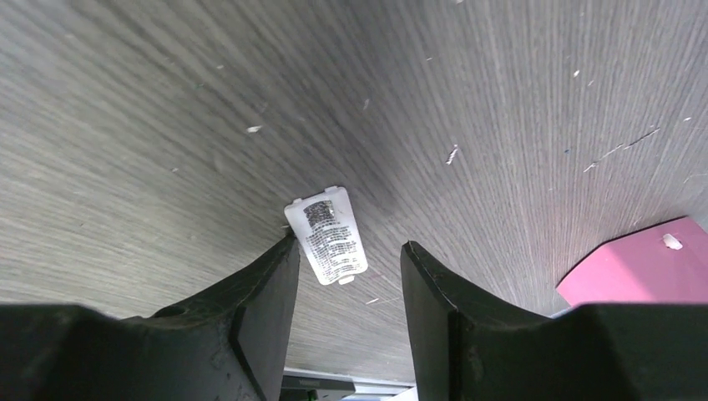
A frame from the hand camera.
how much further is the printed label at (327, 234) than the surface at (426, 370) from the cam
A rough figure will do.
5 cm.
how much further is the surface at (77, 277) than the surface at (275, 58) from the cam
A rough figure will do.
4 cm.
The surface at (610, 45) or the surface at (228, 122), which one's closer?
The surface at (228, 122).
